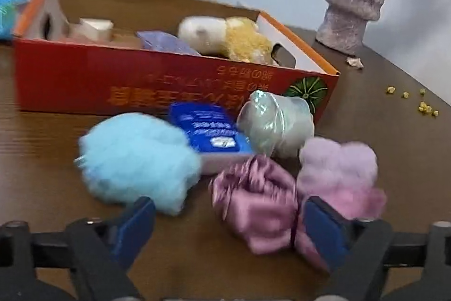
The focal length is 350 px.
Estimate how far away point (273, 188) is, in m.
0.230
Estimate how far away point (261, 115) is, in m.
0.298
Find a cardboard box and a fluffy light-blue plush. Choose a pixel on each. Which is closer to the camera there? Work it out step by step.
Cardboard box: at (60, 75), depth ≈ 26.8 cm
Fluffy light-blue plush: at (133, 156), depth ≈ 22.2 cm
Compare the depths: 22.2 < 26.8
Closer to the camera: fluffy light-blue plush
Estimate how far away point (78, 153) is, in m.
0.255
